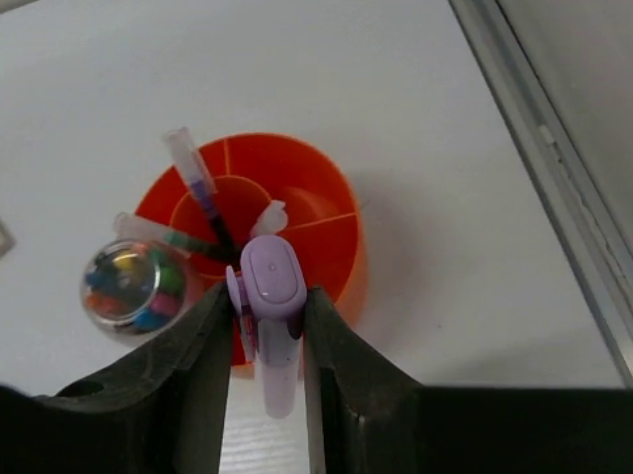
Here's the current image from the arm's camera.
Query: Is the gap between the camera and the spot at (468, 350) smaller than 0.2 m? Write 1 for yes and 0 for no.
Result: 0
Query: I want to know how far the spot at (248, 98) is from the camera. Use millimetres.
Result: 459 mm.
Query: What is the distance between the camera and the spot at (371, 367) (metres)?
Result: 0.089 m.
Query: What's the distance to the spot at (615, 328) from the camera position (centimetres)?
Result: 34.1 cm.
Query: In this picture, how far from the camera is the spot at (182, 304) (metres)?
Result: 0.227 m.
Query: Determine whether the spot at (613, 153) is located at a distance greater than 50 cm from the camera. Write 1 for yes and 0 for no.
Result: 0
